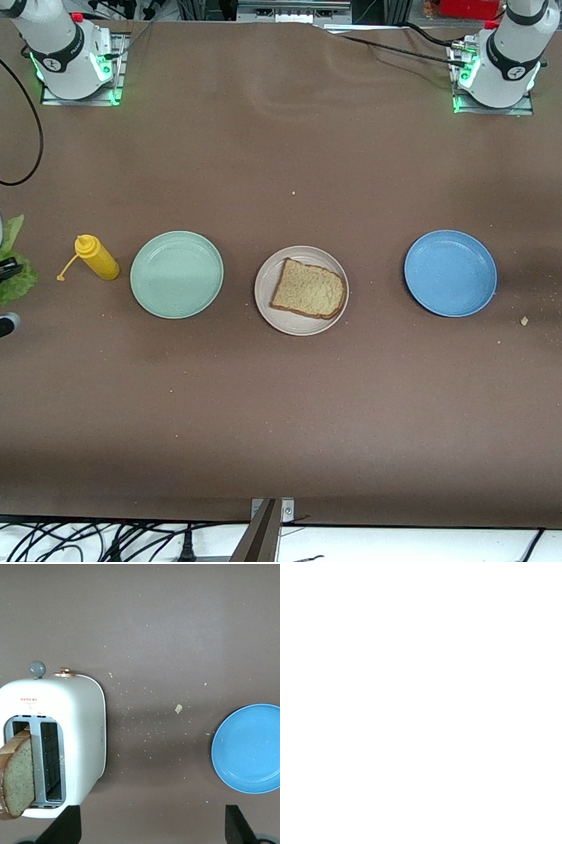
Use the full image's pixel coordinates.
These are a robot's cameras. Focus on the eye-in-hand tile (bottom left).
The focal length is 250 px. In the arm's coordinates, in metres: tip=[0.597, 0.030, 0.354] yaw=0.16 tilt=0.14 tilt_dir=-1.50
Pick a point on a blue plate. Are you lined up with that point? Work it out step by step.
Blue plate: pixel (258, 748)
Going straight down, the gripper lands at: (166, 708)
Gap right in the picture ≈ 0.197 m
Gap up in the picture ≈ -0.093 m
Picture right, in the arm's axes = (cos(yaw), sin(yaw)) = (cos(0.16), sin(0.16)) = (0.987, 0.159)
Picture up, in the arm's axes = (-sin(yaw), cos(yaw)) = (-0.159, 0.987)
Move = gap right × picture right + gap up × picture up = 0.197 × (0.987, 0.159) + (-0.093) × (-0.159, 0.987) = (0.209, -0.060) m
Target = tip + move = (0.597, 0.030) + (0.209, -0.060) = (0.806, -0.030) m
Length of the move = √(0.209² + (-0.060)²) = 0.217 m
Lined up (within 0.02 m)? 0.217 ≥ 0.02, so no
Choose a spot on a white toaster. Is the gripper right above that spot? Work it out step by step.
White toaster: pixel (81, 727)
Going straight down, the gripper lands at: (166, 708)
Gap right in the picture ≈ -0.129 m
Gap up in the picture ≈ -0.001 m
Picture right, in the arm's axes = (cos(yaw), sin(yaw)) = (cos(0.16), sin(0.16)) = (0.987, 0.159)
Picture up, in the arm's axes = (-sin(yaw), cos(yaw)) = (-0.159, 0.987)
Move = gap right × picture right + gap up × picture up = -0.129 × (0.987, 0.159) + (-0.001) × (-0.159, 0.987) = (-0.127, -0.021) m
Target = tip + move = (0.597, 0.030) + (-0.127, -0.021) = (0.470, 0.009) m
Length of the move = √((-0.127)² + (-0.021)²) = 0.129 m
Lined up (within 0.02 m)? 0.129 ≥ 0.02, so no
